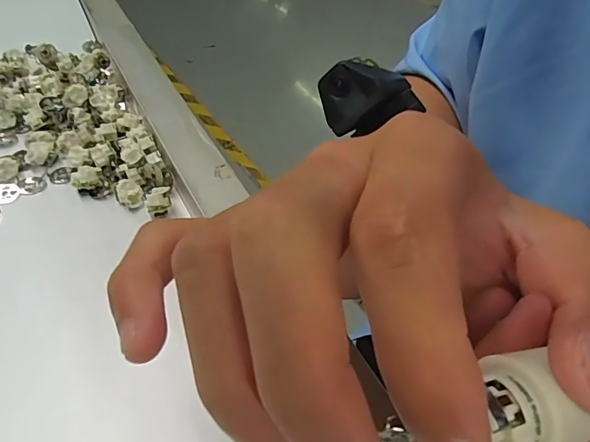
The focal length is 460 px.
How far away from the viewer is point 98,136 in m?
0.29

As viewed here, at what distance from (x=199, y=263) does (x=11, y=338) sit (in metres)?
0.40

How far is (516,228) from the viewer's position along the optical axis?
5.26 inches

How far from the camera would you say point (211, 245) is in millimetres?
97

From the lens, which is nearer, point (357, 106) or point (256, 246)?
point (256, 246)

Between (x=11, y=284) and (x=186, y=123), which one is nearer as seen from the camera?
(x=186, y=123)

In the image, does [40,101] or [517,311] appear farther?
[40,101]

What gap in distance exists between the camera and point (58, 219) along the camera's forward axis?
0.39m

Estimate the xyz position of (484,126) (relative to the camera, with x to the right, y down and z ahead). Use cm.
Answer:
(10.7, -5.4, 26.6)

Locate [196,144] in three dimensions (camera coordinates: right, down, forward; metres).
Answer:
(-0.061, -0.048, 0.288)

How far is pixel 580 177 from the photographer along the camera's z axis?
22.7 cm

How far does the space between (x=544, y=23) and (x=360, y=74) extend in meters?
0.09

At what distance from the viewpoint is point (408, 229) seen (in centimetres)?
8.4

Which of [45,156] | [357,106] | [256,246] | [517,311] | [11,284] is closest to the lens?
[256,246]

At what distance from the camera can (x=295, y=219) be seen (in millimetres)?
82

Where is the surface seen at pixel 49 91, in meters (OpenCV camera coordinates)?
(-0.175, -0.092, 0.324)

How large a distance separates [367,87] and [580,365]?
0.15 m

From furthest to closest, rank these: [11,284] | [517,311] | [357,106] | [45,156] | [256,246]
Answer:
[11,284], [45,156], [357,106], [517,311], [256,246]

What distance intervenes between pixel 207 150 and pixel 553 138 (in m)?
0.19

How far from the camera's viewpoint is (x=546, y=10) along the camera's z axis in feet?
0.73

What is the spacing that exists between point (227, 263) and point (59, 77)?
28.1 cm

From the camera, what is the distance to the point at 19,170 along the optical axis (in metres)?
0.28

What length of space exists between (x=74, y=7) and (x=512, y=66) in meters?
0.40
